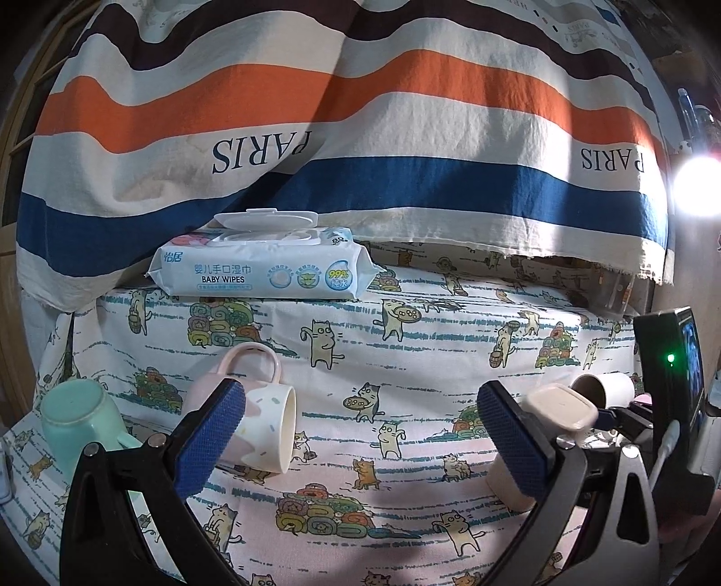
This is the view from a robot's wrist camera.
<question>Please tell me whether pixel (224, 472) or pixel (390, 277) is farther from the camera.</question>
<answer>As for pixel (224, 472) and pixel (390, 277), the farther away is pixel (390, 277).</answer>
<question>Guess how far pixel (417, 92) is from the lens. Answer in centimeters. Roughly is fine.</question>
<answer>The estimated depth of pixel (417, 92) from the camera is 24 cm.</answer>
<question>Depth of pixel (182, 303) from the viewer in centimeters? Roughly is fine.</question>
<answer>The camera's distance to pixel (182, 303) comes out to 23 cm.</answer>
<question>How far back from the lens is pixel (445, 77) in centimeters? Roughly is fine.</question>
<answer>Pixel (445, 77) sits 23 cm from the camera.</answer>
